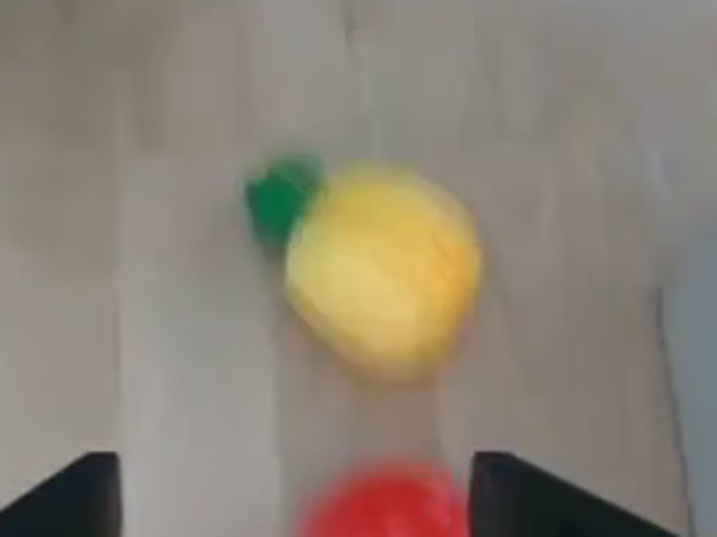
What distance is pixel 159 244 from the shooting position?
0.884 feet

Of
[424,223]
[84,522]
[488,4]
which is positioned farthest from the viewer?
[488,4]

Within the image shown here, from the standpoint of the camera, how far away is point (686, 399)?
26.3cm

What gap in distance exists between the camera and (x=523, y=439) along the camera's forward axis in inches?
10.15

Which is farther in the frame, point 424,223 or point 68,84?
point 68,84

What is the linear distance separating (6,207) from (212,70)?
82 mm

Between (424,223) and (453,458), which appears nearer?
(424,223)

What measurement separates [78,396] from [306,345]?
0.231ft

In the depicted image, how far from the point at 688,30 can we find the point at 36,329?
0.764 feet

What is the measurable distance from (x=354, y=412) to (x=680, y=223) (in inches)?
4.62

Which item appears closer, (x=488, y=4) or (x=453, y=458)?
(x=453, y=458)

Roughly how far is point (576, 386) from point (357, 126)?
10.6 centimetres

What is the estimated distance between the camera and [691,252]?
25.8 cm

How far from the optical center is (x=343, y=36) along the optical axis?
300mm

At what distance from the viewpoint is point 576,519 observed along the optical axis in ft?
0.28

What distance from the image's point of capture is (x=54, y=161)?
0.28 meters

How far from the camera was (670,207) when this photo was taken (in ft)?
0.94

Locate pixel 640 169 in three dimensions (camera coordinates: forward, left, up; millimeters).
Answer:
(291, -86, 30)

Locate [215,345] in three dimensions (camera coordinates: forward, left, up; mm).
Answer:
(260, 44, -24)

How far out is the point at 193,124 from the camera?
28.5cm

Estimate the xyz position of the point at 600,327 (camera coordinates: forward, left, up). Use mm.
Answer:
(272, -71, -18)

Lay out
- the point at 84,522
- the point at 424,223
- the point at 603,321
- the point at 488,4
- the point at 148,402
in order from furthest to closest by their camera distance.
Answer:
the point at 488,4 → the point at 603,321 → the point at 148,402 → the point at 424,223 → the point at 84,522

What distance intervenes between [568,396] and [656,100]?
10.4 centimetres
